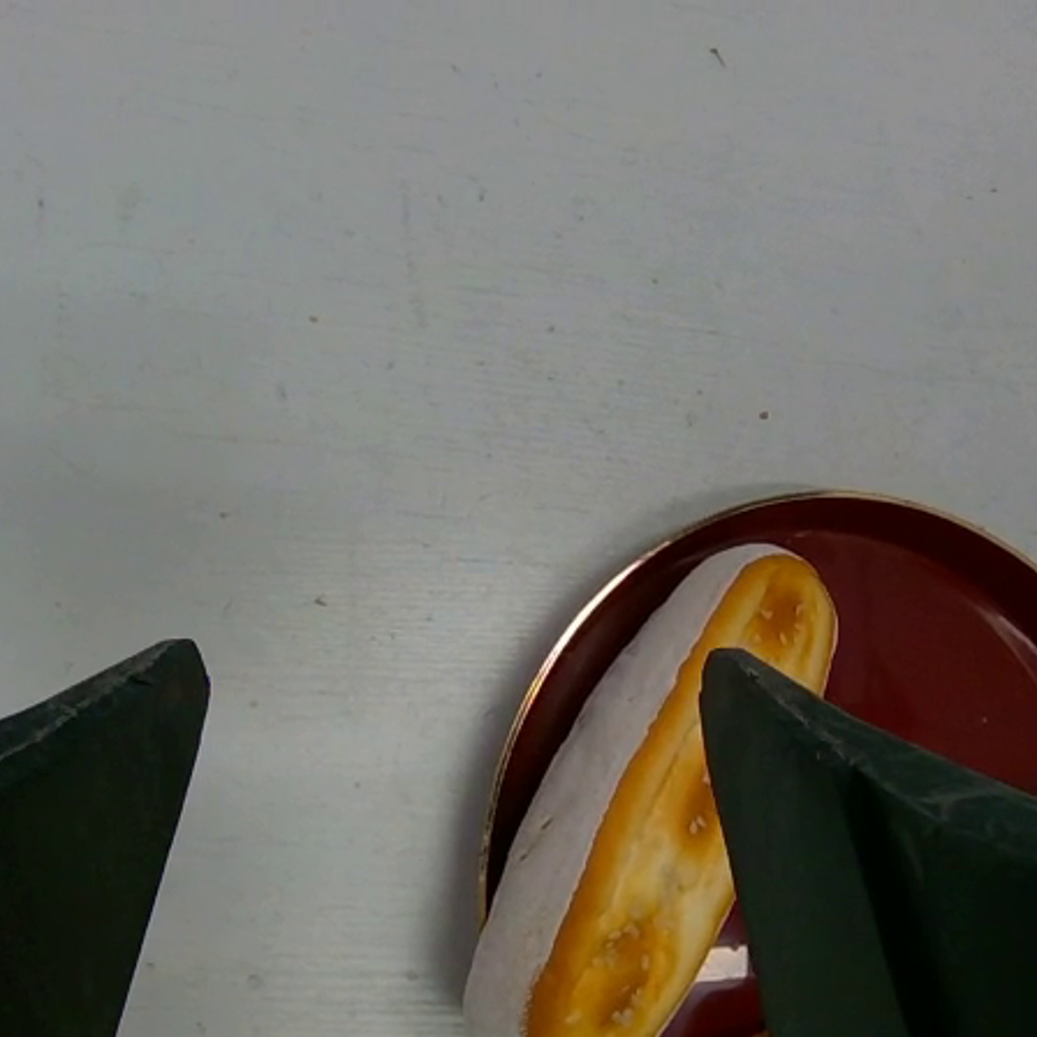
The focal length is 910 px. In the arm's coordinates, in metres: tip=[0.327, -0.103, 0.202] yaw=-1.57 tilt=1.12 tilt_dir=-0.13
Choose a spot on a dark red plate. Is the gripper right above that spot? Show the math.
Dark red plate: pixel (968, 653)
Where the gripper would land: (342, 720)
Gap right in the picture ≈ 0.263 m
Gap up in the picture ≈ 0.030 m
Picture right, in the arm's axes = (cos(yaw), sin(yaw)) = (cos(-1.57), sin(-1.57)) = (0.001, -1.000)
Picture up, in the arm's axes = (-sin(yaw), cos(yaw)) = (1.000, 0.001)
Move = gap right * picture right + gap up * picture up = 0.263 * (0.001, -1.000) + 0.030 * (1.000, 0.001) = (0.030, -0.263) m
Target = tip + move = (0.327, -0.103) + (0.030, -0.263) = (0.357, -0.366) m
Length of the move = sqrt(0.030^2 + (-0.263)^2) = 0.265 m
Lined up (within 0.02 m)? 0.265 >= 0.02, so no
